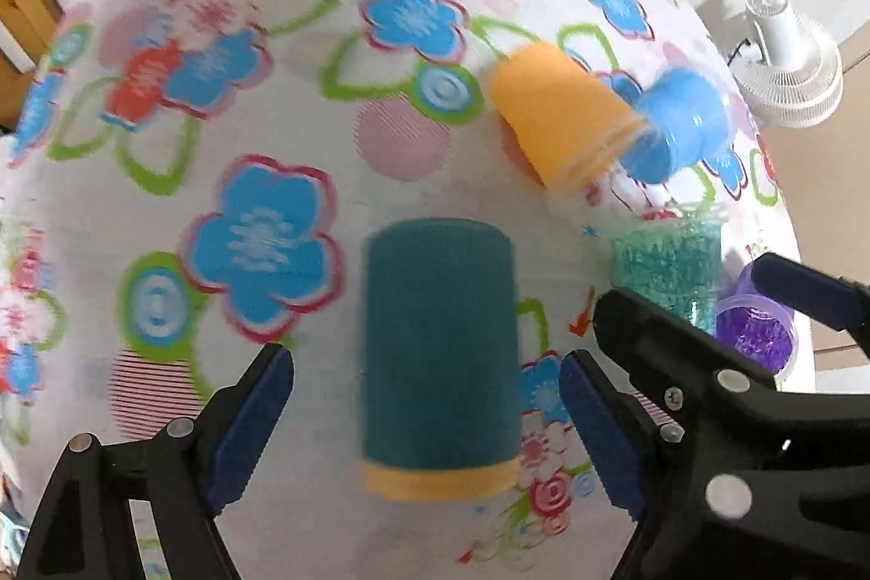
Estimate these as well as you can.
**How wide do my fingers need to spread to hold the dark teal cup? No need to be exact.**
6 cm.

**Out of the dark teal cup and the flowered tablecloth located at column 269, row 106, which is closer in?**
The dark teal cup.

